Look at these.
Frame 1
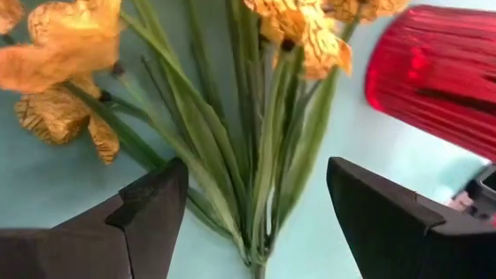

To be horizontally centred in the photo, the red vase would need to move left.
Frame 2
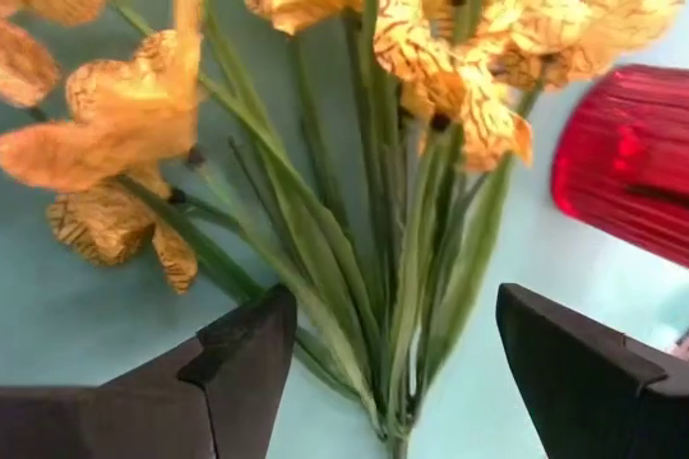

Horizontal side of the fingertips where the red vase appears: right
